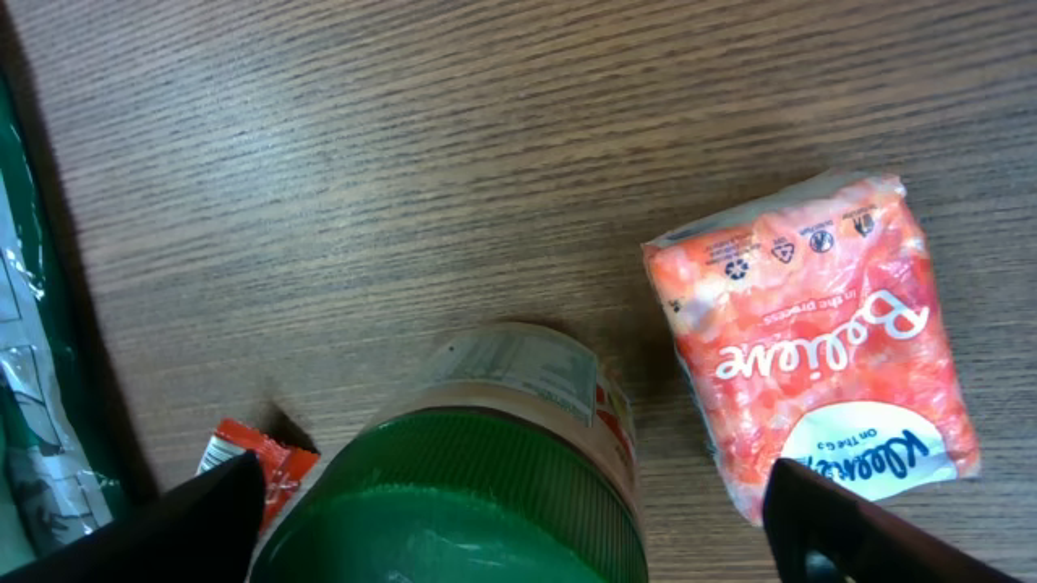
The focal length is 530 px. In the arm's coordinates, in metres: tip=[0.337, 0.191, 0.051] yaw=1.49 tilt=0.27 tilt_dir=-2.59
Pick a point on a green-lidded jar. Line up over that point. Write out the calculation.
Green-lidded jar: pixel (477, 491)
Spot straight below the gripper: (512, 483)
Gap right in the image ≈ -0.002 m
Gap up in the image ≈ 0.011 m
Image right, in the arm's axes = (cos(yaw), sin(yaw)) = (cos(1.49), sin(1.49)) = (0.081, 0.997)
Image up, in the arm's axes = (-sin(yaw), cos(yaw)) = (-0.997, 0.081)
Move = gap right * image right + gap up * image up = -0.002 * (0.081, 0.997) + 0.011 * (-0.997, 0.081) = (-0.011, -0.001) m
Goal = tip + move = (0.337, 0.191) + (-0.011, -0.001) = (0.326, 0.190) m
Distance to move = sqrt((-0.011)^2 + (-0.001)^2) = 0.011 m
Lined up before moving (within 0.02 m)? 0.011 < 0.02, so yes
